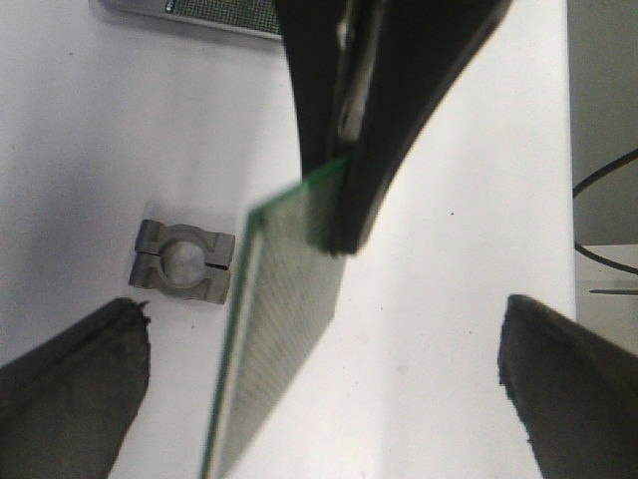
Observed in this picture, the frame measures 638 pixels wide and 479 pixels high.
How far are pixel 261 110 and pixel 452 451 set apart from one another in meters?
0.23

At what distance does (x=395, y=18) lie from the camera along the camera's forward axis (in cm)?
9.0

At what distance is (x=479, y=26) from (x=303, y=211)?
0.148ft

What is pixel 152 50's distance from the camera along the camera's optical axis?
310 mm

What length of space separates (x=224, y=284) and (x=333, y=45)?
19.3 centimetres

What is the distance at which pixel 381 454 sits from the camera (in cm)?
26.9

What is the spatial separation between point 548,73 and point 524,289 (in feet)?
0.51

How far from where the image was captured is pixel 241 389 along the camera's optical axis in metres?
0.08

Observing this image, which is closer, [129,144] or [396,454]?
[396,454]

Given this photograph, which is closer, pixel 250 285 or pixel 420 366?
pixel 250 285

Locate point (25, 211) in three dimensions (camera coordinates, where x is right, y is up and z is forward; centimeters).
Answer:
(-16.5, 0.3, 27.6)

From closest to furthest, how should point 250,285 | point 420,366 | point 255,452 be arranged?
point 250,285 → point 255,452 → point 420,366

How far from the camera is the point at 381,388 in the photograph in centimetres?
27.7

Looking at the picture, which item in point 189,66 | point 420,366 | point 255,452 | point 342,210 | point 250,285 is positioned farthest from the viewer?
point 189,66

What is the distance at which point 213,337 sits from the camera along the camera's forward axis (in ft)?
0.89

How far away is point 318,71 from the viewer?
101 millimetres

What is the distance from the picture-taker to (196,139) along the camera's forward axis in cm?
30.0

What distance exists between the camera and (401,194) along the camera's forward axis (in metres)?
0.31

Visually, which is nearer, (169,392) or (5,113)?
(169,392)

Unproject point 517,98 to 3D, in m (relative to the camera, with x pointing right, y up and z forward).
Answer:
(0.135, 0.081, 0.336)

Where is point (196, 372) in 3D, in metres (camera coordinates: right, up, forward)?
(-0.067, -0.084, 0.267)

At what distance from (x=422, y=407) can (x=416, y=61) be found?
23.4 centimetres

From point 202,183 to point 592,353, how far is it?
0.25 meters
